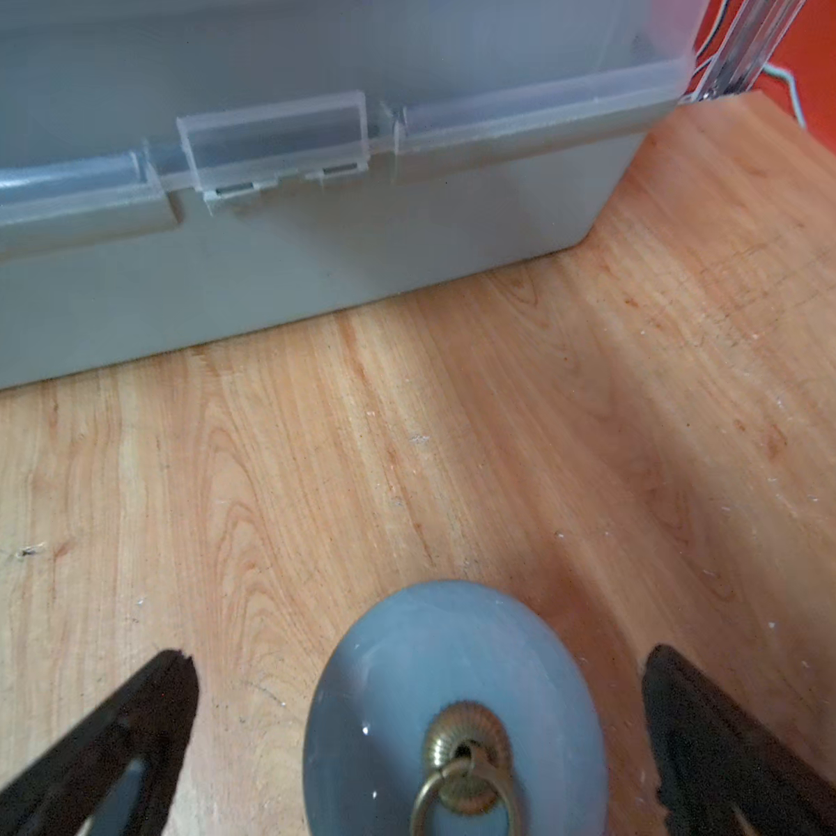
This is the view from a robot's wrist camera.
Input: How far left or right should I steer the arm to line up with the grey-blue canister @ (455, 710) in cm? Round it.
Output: right by 1 cm
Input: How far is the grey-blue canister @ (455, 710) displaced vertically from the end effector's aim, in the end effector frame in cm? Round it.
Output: down by 2 cm
